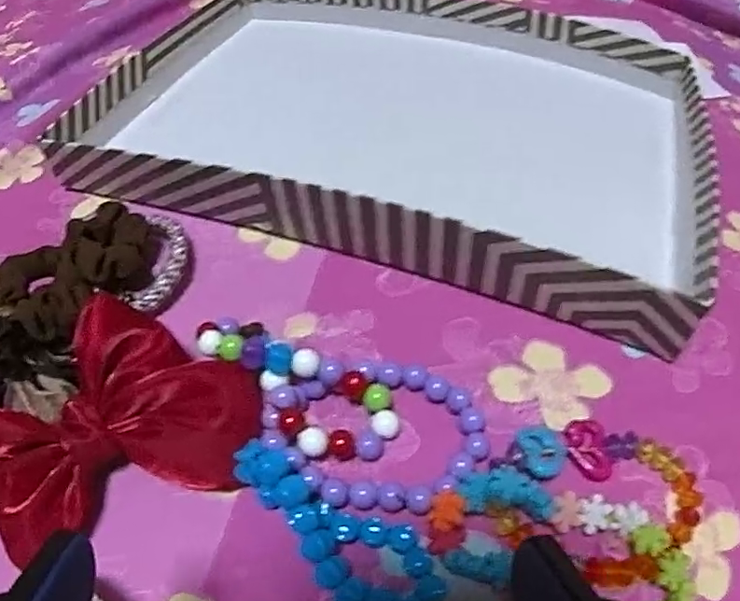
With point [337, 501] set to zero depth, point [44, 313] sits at 2.8 cm.
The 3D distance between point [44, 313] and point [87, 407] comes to 5.0 cm.
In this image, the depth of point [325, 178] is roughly 27.8 cm.
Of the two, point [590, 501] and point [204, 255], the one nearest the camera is point [590, 501].
